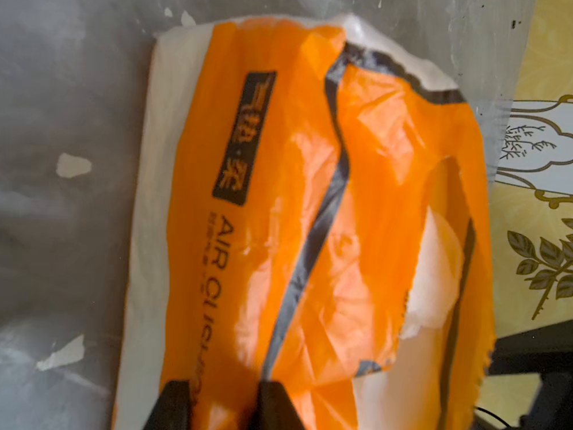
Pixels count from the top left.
Query: Judging by depth only, is the surface at (513, 324) nearer to the viewer than the surface at (340, 98)? Reply YES or NO.
Result: NO
Query: Give me the range from the camera to the surface at (363, 62). (in millimetres)
Result: 103 mm
Query: What's the camera depth reading for the surface at (140, 149)? (in millimetres)
Result: 118 mm
Query: Tell me the distance from the viewpoint to the surface at (487, 96). (in millimetres)
Result: 482 mm
Query: Is the surface at (81, 378) less than 55 mm from the camera? Reply YES or NO.
Result: NO
Query: Estimate depth: the surface at (381, 189). (in millimetres)
Result: 109 mm
Query: The surface at (363, 62) and the surface at (140, 149): distance? (in millimetres)
Result: 71 mm
